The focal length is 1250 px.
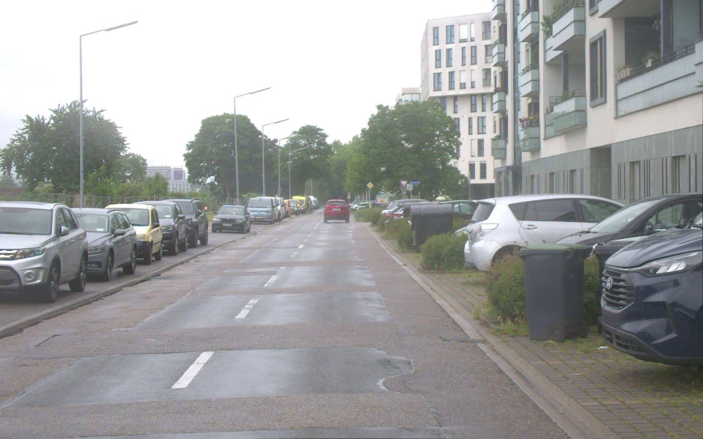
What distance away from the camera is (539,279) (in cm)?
1373

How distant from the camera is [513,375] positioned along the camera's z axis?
38.4 feet

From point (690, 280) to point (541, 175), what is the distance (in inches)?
2171

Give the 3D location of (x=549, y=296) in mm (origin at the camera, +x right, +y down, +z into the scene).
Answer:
(2177, 882, 13674)

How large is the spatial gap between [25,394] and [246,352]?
294cm

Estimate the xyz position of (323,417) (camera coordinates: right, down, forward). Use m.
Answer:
(-0.18, 1.42, 8.87)

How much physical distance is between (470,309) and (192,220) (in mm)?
21208

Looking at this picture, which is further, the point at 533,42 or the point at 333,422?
the point at 533,42

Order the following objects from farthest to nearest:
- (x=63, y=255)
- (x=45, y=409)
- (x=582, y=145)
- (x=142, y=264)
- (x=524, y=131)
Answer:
(x=524, y=131) → (x=582, y=145) → (x=142, y=264) → (x=63, y=255) → (x=45, y=409)

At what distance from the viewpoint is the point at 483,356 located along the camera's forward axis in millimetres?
13029

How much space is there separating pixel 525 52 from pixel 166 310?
54.3 m

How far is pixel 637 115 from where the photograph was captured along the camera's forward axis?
42.7 metres

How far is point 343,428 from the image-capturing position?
8.49m

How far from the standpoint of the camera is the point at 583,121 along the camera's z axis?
4959 cm

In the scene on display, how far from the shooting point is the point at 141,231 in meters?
28.8

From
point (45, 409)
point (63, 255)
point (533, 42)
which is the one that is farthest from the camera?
point (533, 42)

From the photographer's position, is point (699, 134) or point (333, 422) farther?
point (699, 134)

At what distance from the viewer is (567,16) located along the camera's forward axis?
5384 centimetres

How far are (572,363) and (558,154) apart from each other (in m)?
47.7

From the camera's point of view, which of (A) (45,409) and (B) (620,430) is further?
(A) (45,409)

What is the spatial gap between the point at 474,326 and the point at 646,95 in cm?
2698

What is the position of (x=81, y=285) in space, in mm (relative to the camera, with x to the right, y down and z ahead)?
(-4816, 1263, 22584)

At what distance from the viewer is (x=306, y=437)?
327 inches
